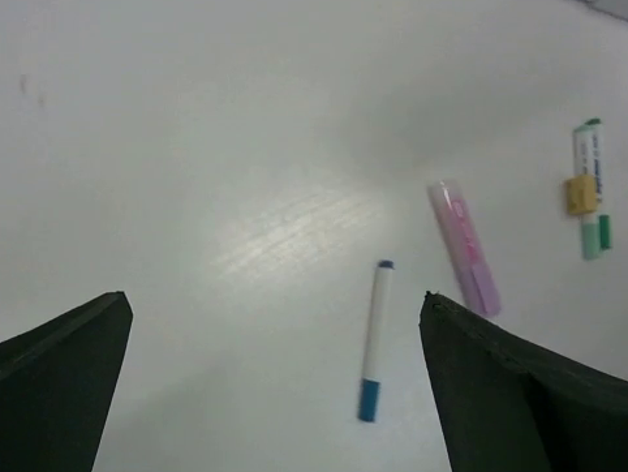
Which is the far one, the point at (452, 194) or the point at (77, 63)?
the point at (452, 194)
How far off is the thin blue-tipped white pen @ (373, 351) from whoever took this picture? A rough figure will do. Spell it out.
fifteen inches
Give me the range from the camera to the flat lilac plastic stick @ (467, 248). A rough figure will do. Spell it out.
sixteen inches
If you measured straight from the thin blue-tipped white pen @ (373, 351) to the flat lilac plastic stick @ (467, 248) with a ruler, what would you get? A rough figure will do. Spell it out.
four inches
The point at (411, 145) is how far from the camera? A rough figure will do. Spell it out.
seventeen inches
Of the point at (289, 196) and the point at (538, 239), which lies nearer to the camera?
the point at (289, 196)
